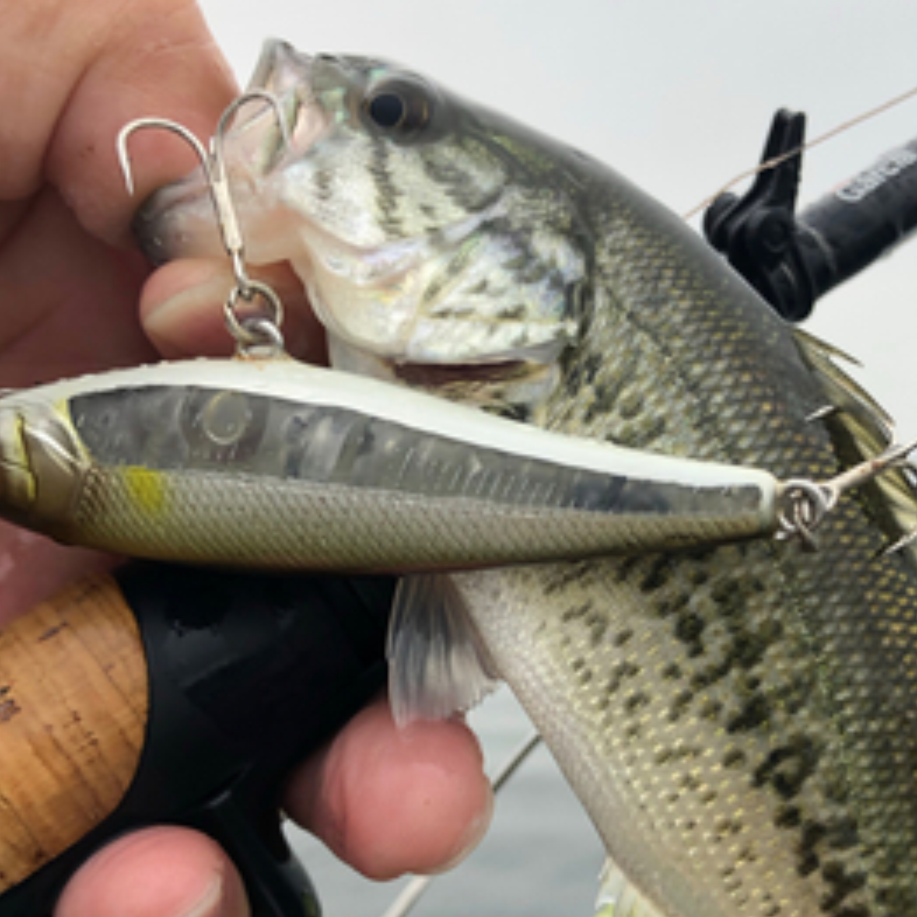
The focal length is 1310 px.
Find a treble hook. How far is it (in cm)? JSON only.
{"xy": [225, 218], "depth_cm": 14.4}
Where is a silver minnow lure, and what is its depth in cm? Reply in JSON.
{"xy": [323, 477], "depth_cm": 13.3}
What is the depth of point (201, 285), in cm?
16.0
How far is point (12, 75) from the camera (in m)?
0.175
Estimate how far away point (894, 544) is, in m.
0.157
